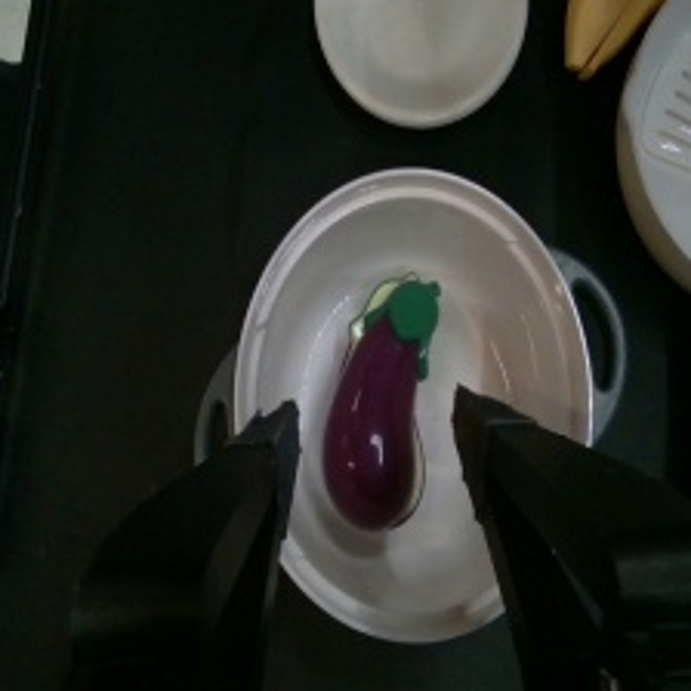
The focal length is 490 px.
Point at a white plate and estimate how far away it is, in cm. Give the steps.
Pixel: (424, 29)
Edge pixels: (322, 47), (519, 47)
Apparent span = 519 − 322 = 197 px
Physical span ≈ 9.5 cm
Depth = focal length × physical span / apparent span = 490 × 9.5 / 197 = 23.6 cm
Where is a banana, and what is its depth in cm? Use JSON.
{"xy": [609, 13], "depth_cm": 21.5}
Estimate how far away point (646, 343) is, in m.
0.22
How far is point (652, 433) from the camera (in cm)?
21.2
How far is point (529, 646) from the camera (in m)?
0.10
